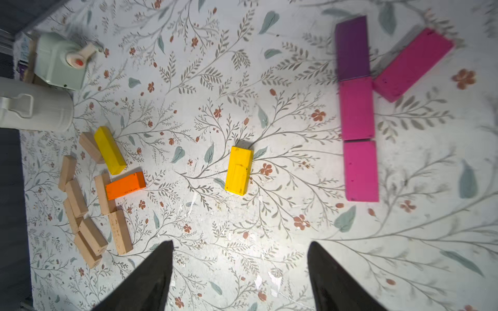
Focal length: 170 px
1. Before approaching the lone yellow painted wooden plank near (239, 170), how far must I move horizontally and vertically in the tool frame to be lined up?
left: 0.4cm, down: 3.9cm
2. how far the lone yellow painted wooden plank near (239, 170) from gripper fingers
roughly 14.5cm
